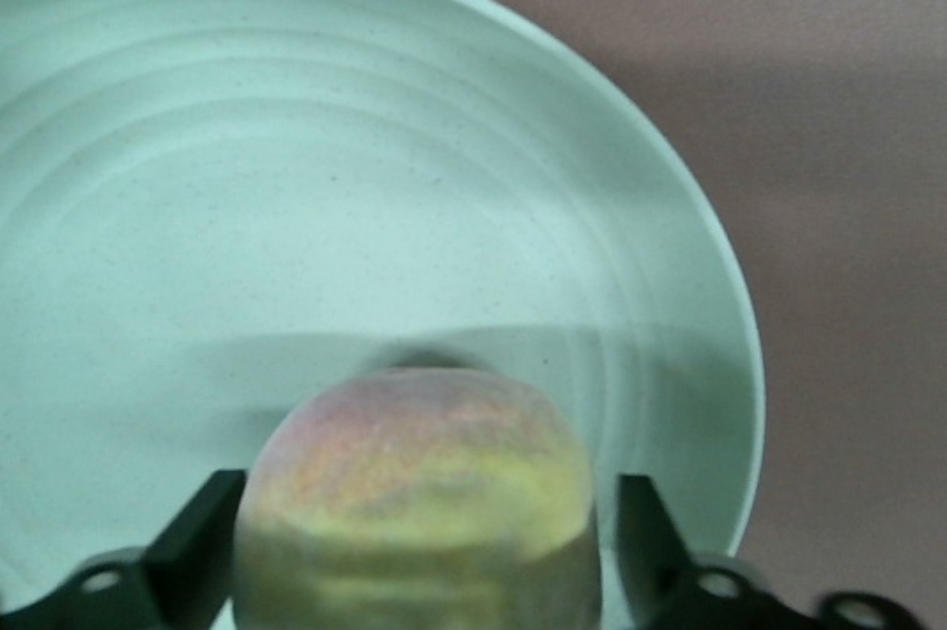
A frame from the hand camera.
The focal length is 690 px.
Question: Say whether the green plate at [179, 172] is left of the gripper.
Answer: yes

